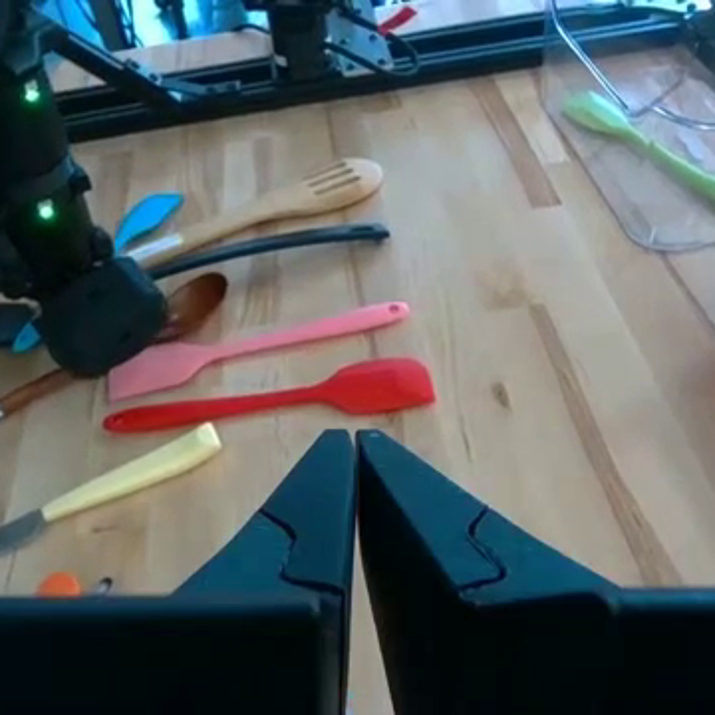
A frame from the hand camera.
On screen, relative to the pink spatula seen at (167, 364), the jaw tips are lower.
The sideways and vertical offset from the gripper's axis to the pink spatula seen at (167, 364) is 10.2 cm to the left and 10.4 cm down.
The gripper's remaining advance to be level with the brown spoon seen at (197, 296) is 35.5 cm.
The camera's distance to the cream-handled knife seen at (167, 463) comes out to 38.1 cm.
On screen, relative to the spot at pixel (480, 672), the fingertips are higher.
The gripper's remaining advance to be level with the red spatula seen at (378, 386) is 27.5 cm.
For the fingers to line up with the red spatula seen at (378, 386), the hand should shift 3.6 cm to the right.
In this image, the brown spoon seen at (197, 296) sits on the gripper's left.
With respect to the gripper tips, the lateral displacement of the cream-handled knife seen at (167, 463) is 9.0 cm to the left.
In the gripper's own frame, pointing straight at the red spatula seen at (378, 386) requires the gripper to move down.
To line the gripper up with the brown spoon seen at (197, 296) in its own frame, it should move 8.7 cm to the left and 6.9 cm down.
